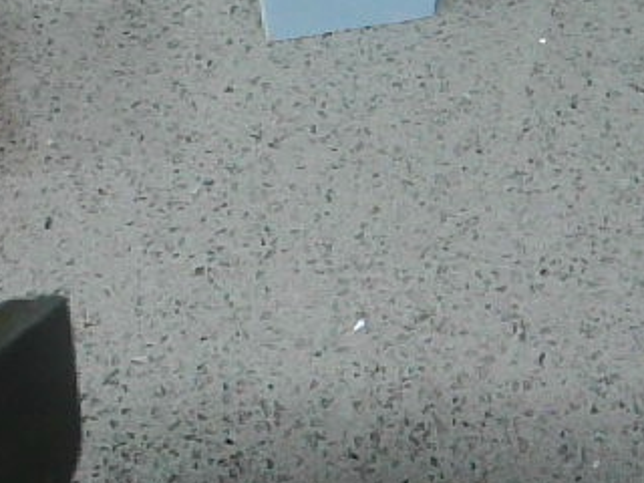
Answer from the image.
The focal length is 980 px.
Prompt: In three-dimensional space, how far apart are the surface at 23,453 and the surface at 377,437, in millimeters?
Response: 192 millimeters

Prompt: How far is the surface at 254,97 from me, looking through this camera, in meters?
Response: 0.328 meters

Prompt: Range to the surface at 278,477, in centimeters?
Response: 27.5 centimeters

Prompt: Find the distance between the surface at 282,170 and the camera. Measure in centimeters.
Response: 31.6 centimeters

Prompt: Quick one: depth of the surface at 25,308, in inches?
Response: 3.8 inches

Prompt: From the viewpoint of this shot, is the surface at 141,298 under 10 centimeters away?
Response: no

